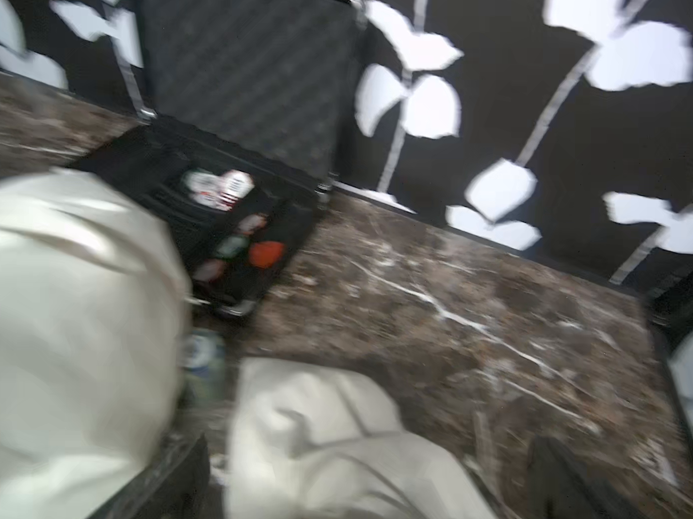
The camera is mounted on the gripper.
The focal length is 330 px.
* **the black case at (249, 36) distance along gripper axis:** 396 mm
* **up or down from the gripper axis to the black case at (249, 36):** up
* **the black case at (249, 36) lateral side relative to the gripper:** left
